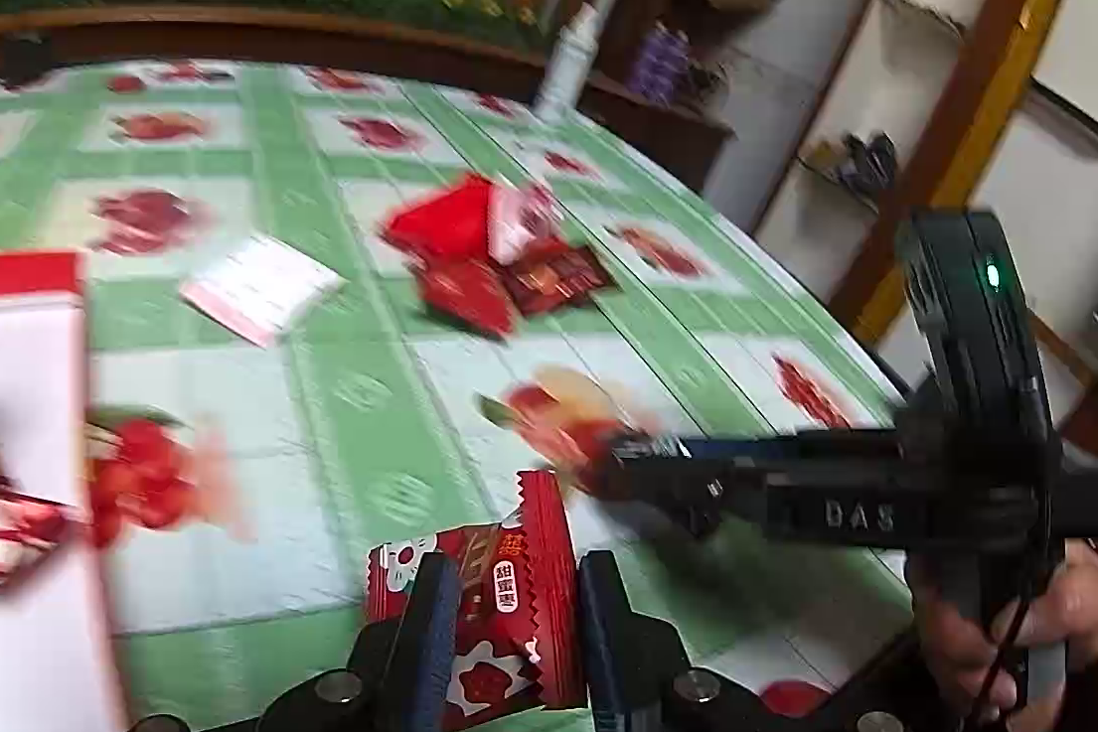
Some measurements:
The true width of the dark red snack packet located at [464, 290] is 5.1 cm.
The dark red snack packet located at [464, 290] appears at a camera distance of 30.8 cm.
